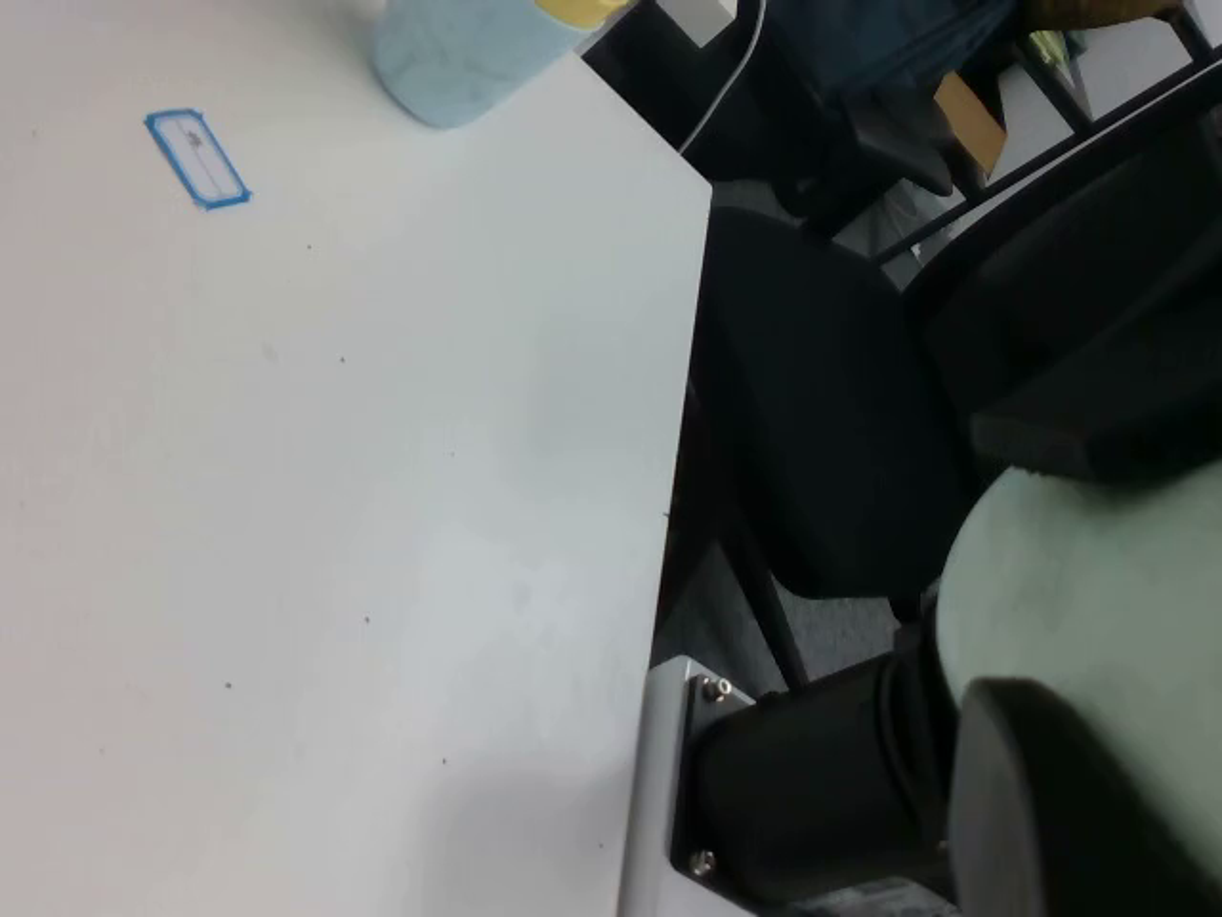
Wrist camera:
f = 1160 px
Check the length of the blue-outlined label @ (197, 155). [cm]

About 4.0 cm.

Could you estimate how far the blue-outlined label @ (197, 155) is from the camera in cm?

42.0 cm from the camera.

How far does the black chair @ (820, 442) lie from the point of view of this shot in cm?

It's roughly 127.2 cm from the lens.

